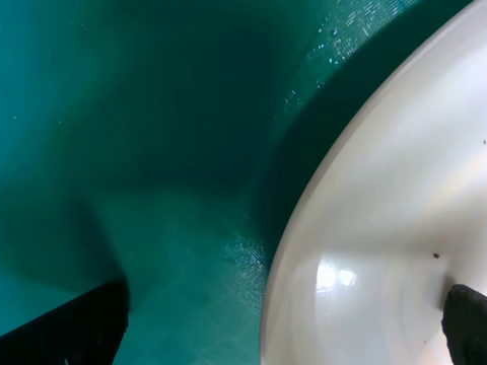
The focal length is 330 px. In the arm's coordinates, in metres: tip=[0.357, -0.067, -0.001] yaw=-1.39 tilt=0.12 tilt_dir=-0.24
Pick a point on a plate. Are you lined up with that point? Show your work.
Plate: pixel (446, 152)
Spot straight below the gripper: (282, 296)
Offset right in the picture ≈ 0.044 m
Offset up in the picture ≈ 0.042 m
Picture right, in the arm's axes = (cos(yaw), sin(yaw)) = (cos(-1.39), sin(-1.39)) = (0.180, -0.984)
Picture up, in the arm's axes = (-sin(yaw), cos(yaw)) = (0.984, 0.180)
Move = offset right * picture right + offset up * picture up = 0.044 * (0.180, -0.984) + 0.042 * (0.984, 0.180) = (0.049, -0.036) m
Goal = tip + move = (0.357, -0.067) + (0.049, -0.036) = (0.406, -0.103) m
Distance to move = sqrt(0.049^2 + (-0.036)^2) = 0.061 m
Lined up (within 0.02 m)? 0.061 >= 0.02, so no
